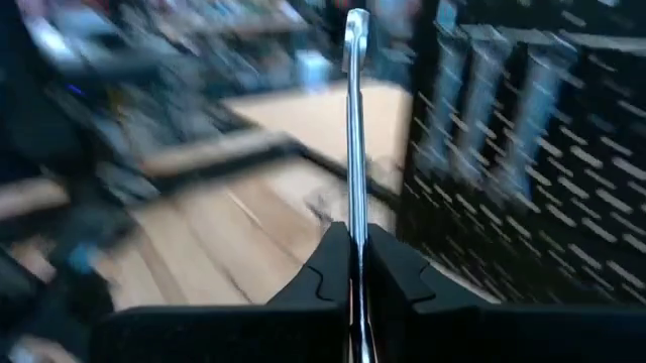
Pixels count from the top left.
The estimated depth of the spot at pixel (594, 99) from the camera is 23 cm.
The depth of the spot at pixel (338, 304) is 6 cm.
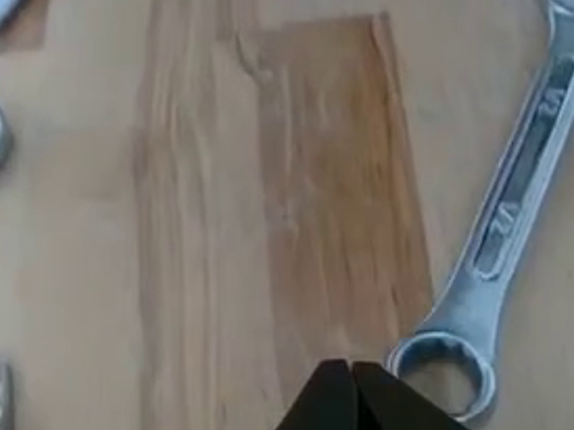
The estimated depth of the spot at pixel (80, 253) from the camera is 15 cm.
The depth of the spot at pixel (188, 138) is 16 cm.
